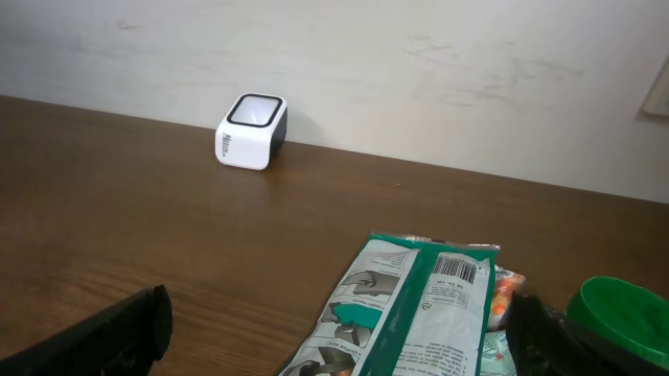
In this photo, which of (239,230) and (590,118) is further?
(590,118)

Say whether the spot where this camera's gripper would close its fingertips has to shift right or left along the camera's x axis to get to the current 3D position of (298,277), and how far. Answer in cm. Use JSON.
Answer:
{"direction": "left", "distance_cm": 3.3}

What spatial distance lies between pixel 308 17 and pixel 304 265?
16.05 inches

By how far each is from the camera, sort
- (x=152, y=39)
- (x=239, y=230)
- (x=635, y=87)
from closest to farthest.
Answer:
(x=239, y=230) < (x=635, y=87) < (x=152, y=39)

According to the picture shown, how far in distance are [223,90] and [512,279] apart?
0.562 m

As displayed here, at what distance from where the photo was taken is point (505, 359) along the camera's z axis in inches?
9.84

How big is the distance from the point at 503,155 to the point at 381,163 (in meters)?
0.211

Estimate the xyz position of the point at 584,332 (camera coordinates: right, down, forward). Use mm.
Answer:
(53, 30, 70)

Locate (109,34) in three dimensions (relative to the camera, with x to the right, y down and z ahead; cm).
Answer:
(-42.2, -28.9, 63.7)

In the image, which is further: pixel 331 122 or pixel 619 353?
pixel 331 122

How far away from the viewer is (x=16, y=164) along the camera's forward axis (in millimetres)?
491

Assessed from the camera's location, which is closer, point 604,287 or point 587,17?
point 604,287

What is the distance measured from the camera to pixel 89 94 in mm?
705

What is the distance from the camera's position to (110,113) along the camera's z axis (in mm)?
709

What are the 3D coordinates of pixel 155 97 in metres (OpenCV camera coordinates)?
(-0.353, -0.179, 0.676)

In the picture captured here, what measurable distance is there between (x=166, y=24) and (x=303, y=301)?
22.10 inches

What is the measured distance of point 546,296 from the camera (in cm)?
35.1

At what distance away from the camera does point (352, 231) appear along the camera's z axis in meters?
0.420

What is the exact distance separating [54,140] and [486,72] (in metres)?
0.723

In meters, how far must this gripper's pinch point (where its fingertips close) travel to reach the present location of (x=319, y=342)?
0.184

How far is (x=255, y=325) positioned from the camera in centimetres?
28.9

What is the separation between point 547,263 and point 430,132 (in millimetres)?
282

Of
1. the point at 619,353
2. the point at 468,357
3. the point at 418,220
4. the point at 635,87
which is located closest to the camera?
the point at 619,353

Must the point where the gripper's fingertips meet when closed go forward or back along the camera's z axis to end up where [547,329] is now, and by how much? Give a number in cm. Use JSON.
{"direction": "back", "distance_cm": 1.9}

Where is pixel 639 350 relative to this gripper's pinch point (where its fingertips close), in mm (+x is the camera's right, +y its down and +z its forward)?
(185, 63, 107)

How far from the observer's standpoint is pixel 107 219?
0.397 metres

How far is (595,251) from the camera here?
0.428 meters
